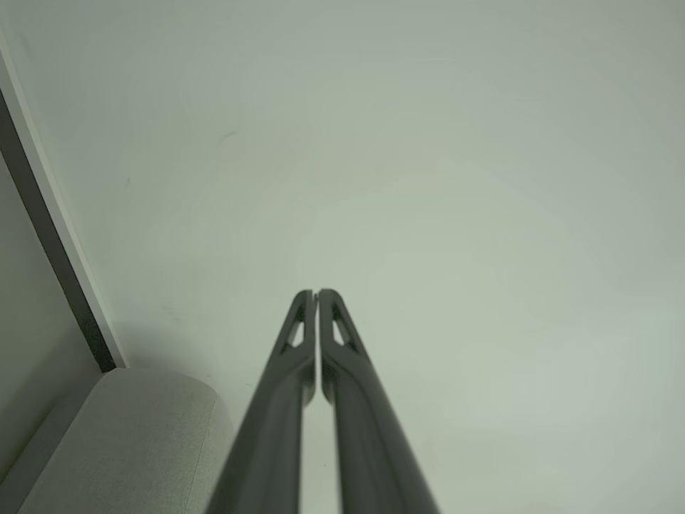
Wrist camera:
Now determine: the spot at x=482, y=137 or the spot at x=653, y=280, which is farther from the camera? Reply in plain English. In terms of distance to the camera, between the spot at x=482, y=137 and the spot at x=653, y=280 the larger belongs to the spot at x=653, y=280.
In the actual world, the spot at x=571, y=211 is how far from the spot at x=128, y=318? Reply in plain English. As the crow flies, the spot at x=571, y=211 to the spot at x=128, y=318 is 88.7 centimeters.
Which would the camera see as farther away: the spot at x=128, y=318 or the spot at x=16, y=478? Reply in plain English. Between the spot at x=128, y=318 and the spot at x=16, y=478, the greater distance from the camera belongs to the spot at x=128, y=318.
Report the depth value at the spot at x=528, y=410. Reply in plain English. The depth of the spot at x=528, y=410 is 92.5 centimeters.
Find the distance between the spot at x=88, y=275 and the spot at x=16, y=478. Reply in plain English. Going straight from the spot at x=88, y=275 to the spot at x=16, y=478 covers 35.7 centimeters.
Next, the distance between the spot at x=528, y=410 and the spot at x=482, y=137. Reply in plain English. The real-world distance between the spot at x=528, y=410 and the spot at x=482, y=137 is approximately 72.7 centimeters.
